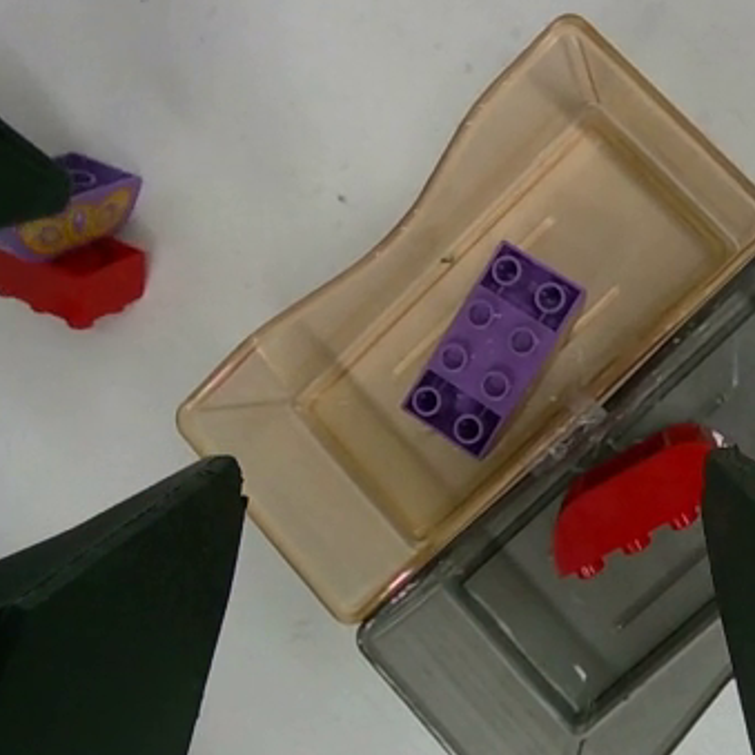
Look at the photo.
Query: Should an alarm that triggers when the red arched lego at pixel (646, 486) is left of the gripper in the camera view stay silent?
Result: yes
Query: After a vertical cut through the gripper's center, which piece, right or left, should I keep to hold on to the red arched lego at pixel (646, 486)?
Result: right
Query: If you swept your gaze across the photo from one side edge to the other, which edge, left or right, should you start from to reach the purple lego at pixel (499, 341) as early as possible?
Result: right
